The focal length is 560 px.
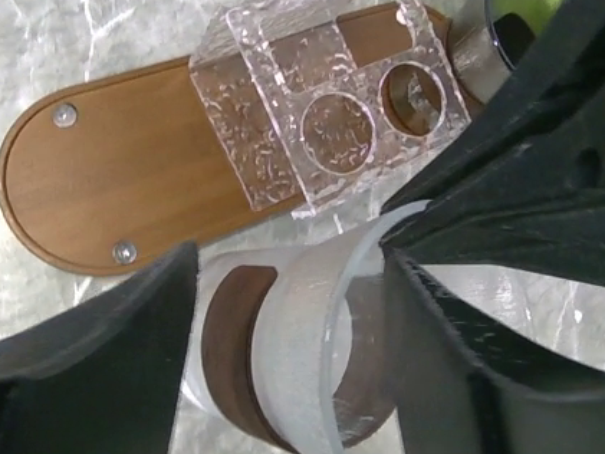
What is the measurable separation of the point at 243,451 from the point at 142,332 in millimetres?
255

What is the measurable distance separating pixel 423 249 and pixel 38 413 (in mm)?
108

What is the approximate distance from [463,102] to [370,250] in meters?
0.160

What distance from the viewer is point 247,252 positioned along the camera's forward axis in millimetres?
208

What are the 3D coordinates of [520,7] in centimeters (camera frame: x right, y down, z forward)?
(12.4, -12.4, 30.8)

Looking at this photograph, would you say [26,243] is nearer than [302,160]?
No

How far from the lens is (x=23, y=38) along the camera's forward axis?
0.997 ft

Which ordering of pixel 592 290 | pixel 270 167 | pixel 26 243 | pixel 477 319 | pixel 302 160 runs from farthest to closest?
pixel 592 290 > pixel 270 167 > pixel 26 243 > pixel 302 160 > pixel 477 319

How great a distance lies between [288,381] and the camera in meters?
0.141

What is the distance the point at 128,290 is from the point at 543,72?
9.2 centimetres

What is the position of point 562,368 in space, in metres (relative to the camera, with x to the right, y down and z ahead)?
(0.034, 0.018, 0.073)

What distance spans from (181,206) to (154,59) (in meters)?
0.095

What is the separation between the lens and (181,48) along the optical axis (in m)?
0.337

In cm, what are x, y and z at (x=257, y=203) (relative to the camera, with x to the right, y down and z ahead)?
(-2.5, -1.4, 31.8)

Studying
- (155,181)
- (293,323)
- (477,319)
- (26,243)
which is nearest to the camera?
(477,319)

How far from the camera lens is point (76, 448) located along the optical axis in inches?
3.09

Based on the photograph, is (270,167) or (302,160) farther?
(270,167)

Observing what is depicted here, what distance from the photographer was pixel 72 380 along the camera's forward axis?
76 millimetres

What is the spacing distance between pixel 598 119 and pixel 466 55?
0.650ft

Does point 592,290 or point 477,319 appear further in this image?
point 592,290

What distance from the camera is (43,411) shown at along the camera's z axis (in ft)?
0.225

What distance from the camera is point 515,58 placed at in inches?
12.53

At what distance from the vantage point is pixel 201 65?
1.000ft
